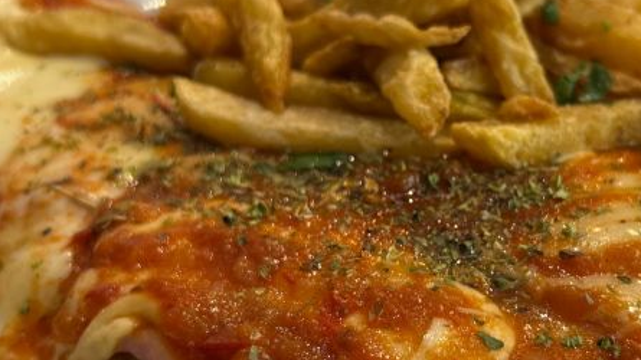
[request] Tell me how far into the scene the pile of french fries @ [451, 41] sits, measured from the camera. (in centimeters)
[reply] 33.9cm.
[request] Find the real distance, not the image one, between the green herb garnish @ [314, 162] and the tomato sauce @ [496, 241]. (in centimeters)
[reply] 5.4cm.
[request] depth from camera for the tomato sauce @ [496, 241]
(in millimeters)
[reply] 302mm.
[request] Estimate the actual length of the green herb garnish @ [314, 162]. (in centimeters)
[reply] 1.8cm.
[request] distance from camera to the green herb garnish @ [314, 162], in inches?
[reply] 13.1in.
